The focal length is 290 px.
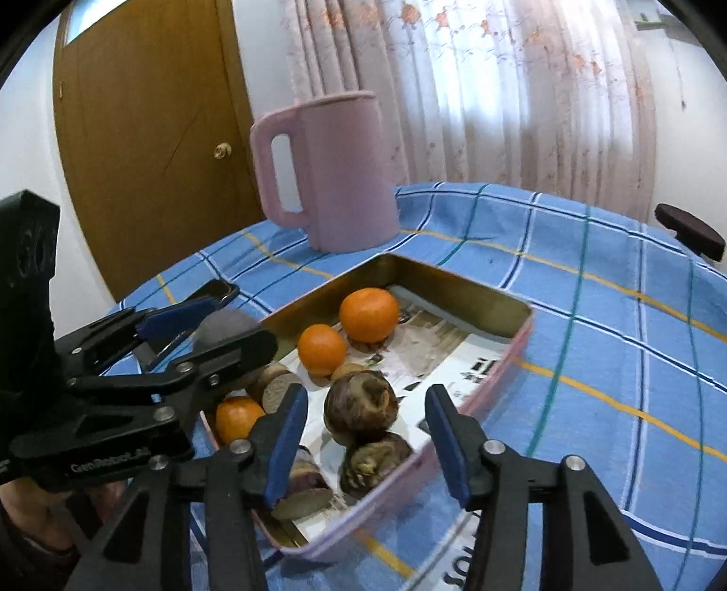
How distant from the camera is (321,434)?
16.5 cm

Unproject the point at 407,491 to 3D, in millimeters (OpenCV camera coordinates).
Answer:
(20, 90, 109)

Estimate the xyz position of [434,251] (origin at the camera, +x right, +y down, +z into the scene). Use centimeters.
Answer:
(8.7, -5.5, 34.5)

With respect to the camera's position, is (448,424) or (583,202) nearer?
(448,424)

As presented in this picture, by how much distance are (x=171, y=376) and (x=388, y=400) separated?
3.90 inches

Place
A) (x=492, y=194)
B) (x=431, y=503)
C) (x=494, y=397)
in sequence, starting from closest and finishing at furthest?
(x=431, y=503) < (x=494, y=397) < (x=492, y=194)

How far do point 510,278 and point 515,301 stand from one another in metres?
0.12

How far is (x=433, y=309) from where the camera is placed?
0.812ft

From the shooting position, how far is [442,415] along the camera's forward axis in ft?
0.30

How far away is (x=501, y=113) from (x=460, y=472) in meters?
1.26

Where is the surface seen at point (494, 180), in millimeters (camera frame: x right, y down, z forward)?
(548, -494, 1057)

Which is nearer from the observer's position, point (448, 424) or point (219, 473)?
point (219, 473)

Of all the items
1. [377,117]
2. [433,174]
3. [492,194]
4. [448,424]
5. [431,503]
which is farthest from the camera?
[433,174]

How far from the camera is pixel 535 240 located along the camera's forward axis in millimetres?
298

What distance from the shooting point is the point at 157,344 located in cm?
26.4

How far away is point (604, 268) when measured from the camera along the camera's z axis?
0.778 ft

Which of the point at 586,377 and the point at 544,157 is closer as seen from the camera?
the point at 586,377

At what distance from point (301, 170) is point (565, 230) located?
0.34 meters

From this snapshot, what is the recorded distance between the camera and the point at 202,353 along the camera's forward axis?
10.5cm

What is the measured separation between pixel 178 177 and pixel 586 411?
1.14m

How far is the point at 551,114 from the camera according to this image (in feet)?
2.95

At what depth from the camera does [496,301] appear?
0.621ft

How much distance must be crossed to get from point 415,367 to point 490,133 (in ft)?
3.76
